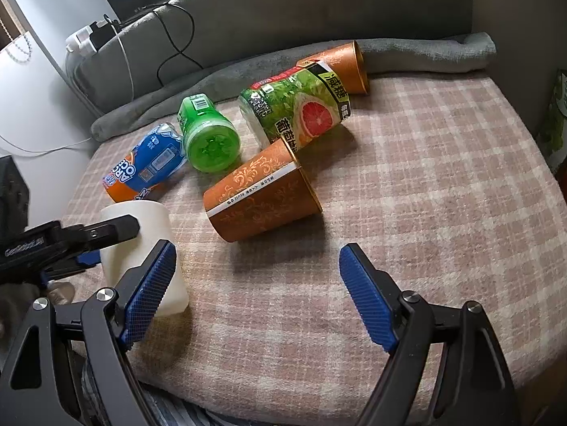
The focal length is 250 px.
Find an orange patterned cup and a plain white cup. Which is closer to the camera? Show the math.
Orange patterned cup: pixel (268, 192), depth: about 18.0 cm
Plain white cup: pixel (123, 256), depth: about 15.8 cm
Comparison: 15.8 < 18.0
Closer to the camera: plain white cup
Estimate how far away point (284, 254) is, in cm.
20.2
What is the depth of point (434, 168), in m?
0.19
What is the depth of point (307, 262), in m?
0.19
